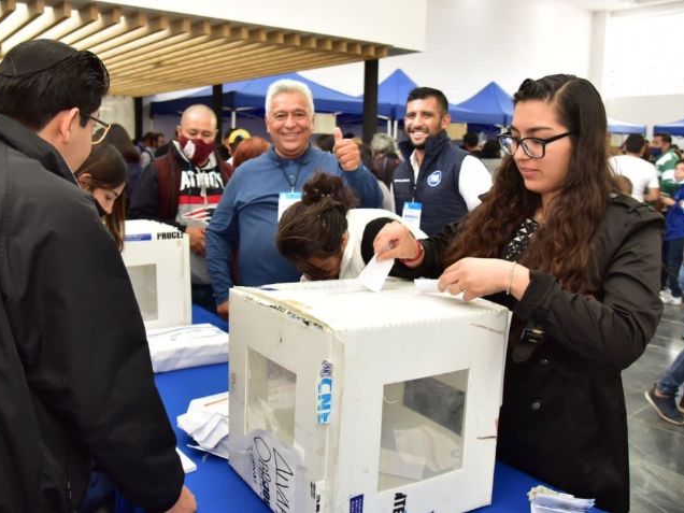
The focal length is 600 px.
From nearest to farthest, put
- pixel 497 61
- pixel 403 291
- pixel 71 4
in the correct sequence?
pixel 403 291 → pixel 71 4 → pixel 497 61

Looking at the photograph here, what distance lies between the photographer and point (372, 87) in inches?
189

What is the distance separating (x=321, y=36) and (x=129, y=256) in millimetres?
2566

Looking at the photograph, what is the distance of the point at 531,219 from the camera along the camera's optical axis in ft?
4.06

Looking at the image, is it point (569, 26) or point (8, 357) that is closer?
point (8, 357)

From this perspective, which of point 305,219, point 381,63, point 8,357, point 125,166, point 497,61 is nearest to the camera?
point 8,357

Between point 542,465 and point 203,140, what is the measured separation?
2366 millimetres

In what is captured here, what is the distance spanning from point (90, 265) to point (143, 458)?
11.6 inches

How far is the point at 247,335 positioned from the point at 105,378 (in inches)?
10.4

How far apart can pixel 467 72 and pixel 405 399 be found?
41.8 ft

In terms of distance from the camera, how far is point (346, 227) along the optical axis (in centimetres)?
146

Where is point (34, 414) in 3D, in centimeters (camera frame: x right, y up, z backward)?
(-40, -21, -76)

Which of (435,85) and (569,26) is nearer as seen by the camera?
(435,85)

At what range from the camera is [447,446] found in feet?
3.20

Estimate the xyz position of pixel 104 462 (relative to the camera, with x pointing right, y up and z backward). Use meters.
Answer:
(-0.33, -0.29, -0.82)

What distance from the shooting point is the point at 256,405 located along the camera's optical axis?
105cm

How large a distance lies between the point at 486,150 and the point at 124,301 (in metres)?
4.86

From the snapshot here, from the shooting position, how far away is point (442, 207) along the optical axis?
9.11 ft

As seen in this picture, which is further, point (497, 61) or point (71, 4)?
point (497, 61)

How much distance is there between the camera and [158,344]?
5.63 feet

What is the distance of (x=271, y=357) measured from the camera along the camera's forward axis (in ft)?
3.07

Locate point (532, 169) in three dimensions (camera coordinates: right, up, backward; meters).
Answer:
(0.35, 0.16, -1.13)

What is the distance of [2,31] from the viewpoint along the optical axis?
4.38 meters
